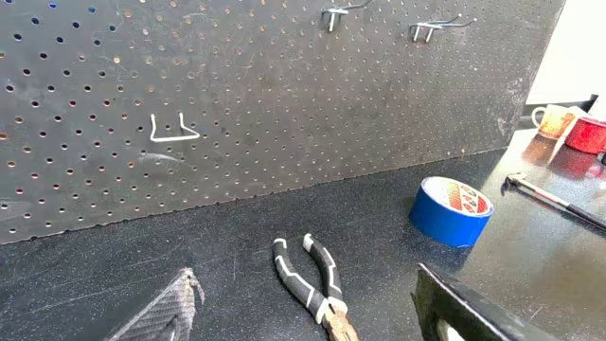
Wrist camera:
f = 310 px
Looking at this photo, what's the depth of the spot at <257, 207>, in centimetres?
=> 37.0 centimetres from the camera.
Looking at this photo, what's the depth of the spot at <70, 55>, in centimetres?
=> 29.0 centimetres from the camera.
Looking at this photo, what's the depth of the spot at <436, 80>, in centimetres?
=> 43.8 centimetres from the camera.
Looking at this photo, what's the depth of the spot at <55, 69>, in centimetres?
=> 29.5 centimetres from the camera.
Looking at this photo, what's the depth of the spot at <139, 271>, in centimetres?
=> 29.1 centimetres from the camera.
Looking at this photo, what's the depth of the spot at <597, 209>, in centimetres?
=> 40.9 centimetres from the camera.
